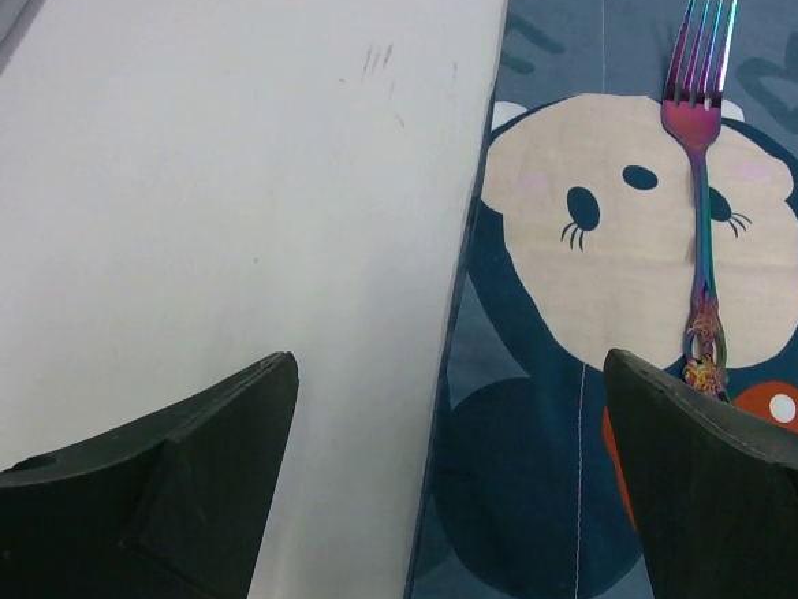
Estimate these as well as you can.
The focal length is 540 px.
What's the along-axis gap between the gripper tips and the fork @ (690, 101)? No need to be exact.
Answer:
Roughly 6 inches.
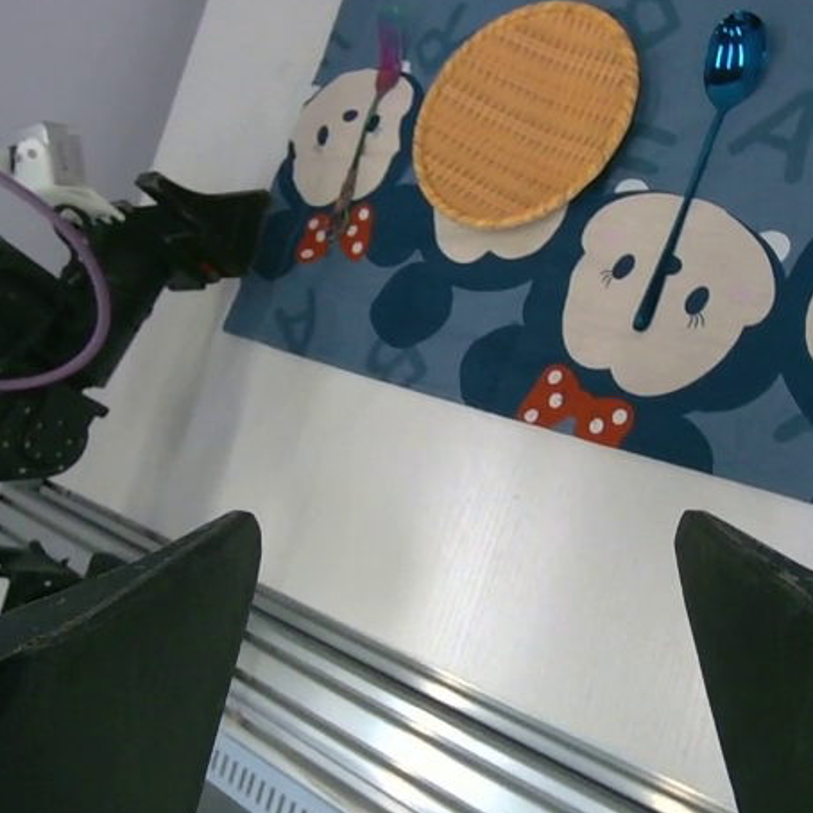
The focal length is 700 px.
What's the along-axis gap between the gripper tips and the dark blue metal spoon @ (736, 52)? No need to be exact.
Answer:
Roughly 15 inches.
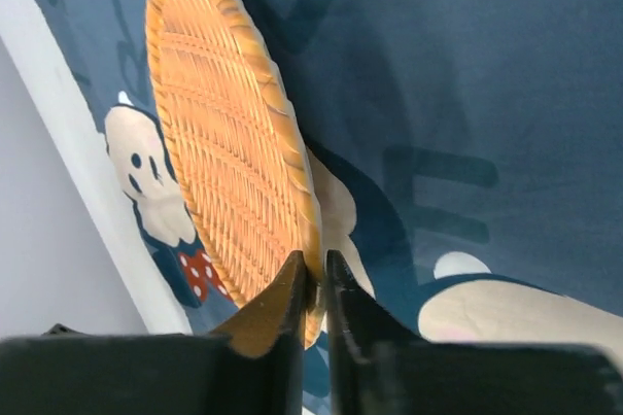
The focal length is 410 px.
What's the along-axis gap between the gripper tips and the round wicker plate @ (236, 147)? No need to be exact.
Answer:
Roughly 2 inches.
